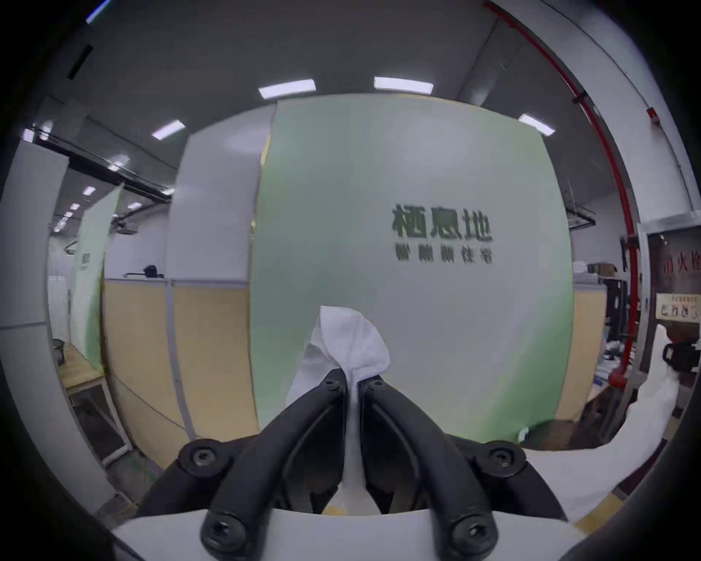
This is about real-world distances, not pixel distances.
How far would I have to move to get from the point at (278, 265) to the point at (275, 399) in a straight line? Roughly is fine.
16 inches
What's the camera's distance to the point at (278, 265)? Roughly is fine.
22 inches
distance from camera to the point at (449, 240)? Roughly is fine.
21 inches
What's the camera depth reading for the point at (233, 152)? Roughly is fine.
24 inches
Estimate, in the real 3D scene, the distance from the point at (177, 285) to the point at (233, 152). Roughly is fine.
21 inches
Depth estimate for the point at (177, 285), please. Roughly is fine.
23 inches
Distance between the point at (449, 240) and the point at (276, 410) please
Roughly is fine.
28 inches
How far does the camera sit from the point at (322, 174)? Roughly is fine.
22 inches
